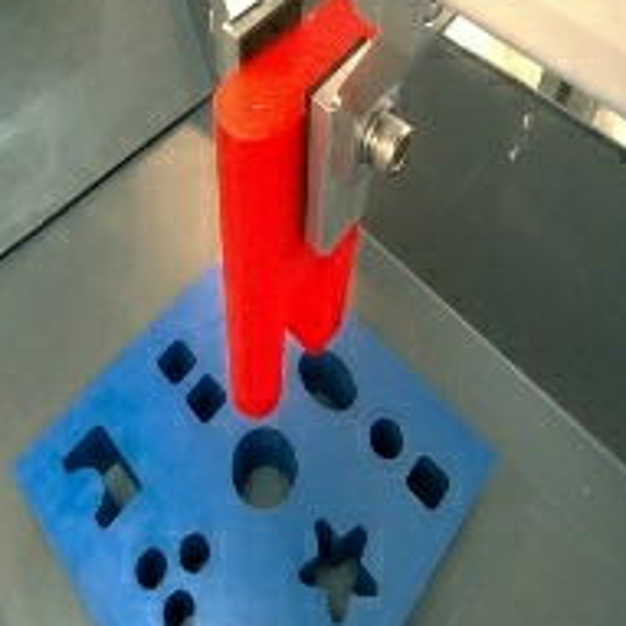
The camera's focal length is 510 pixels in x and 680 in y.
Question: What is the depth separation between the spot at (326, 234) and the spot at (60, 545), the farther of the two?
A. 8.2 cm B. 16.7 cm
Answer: B. 16.7 cm

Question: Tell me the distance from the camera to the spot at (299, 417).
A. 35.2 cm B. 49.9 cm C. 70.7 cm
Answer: A. 35.2 cm

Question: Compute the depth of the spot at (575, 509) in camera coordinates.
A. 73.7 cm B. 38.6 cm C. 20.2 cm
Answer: B. 38.6 cm

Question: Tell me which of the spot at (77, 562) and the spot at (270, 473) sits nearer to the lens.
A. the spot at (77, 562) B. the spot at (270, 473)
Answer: A. the spot at (77, 562)

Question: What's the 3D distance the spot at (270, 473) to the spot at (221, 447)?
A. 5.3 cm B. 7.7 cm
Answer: A. 5.3 cm

